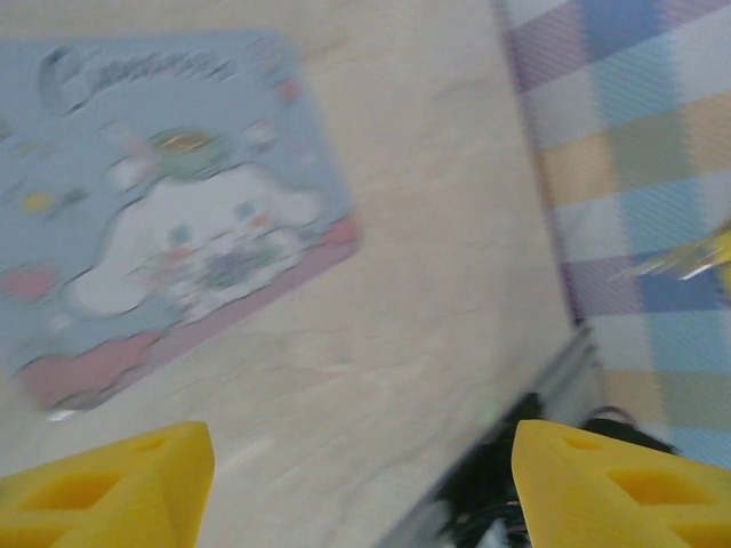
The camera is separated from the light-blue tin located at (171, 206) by 18.9 centimeters.
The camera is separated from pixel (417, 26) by 45.8 centimeters.
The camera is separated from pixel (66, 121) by 16.4 centimeters.
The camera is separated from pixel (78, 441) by 21.9 centimeters.
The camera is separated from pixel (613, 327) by 66.3 centimeters.
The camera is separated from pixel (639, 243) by 61.1 centimeters.
